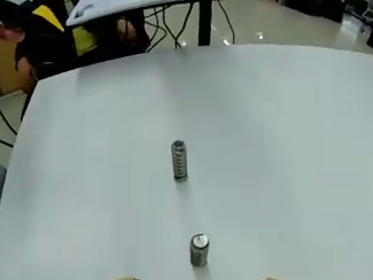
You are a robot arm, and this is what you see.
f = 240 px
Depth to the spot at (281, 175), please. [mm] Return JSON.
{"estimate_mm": 288}
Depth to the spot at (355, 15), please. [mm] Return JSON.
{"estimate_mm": 3532}
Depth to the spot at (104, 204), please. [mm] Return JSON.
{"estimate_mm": 262}
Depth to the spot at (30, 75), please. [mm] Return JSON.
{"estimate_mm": 863}
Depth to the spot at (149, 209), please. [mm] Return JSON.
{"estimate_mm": 257}
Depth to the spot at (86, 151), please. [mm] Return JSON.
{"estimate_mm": 320}
